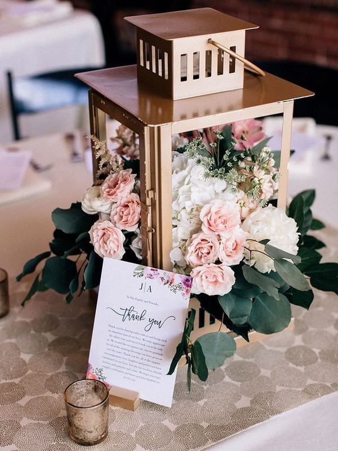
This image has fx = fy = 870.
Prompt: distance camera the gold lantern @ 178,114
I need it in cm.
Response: Somewhere near 100.0 cm.

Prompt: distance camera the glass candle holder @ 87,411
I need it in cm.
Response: Somewhere near 95.6 cm.

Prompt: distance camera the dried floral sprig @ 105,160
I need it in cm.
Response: Somewhere near 107.9 cm.

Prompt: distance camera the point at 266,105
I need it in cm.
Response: Somewhere near 103.3 cm.

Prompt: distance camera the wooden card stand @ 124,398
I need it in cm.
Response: Somewhere near 102.9 cm.

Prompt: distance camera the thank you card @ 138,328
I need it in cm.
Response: Somewhere near 103.6 cm.

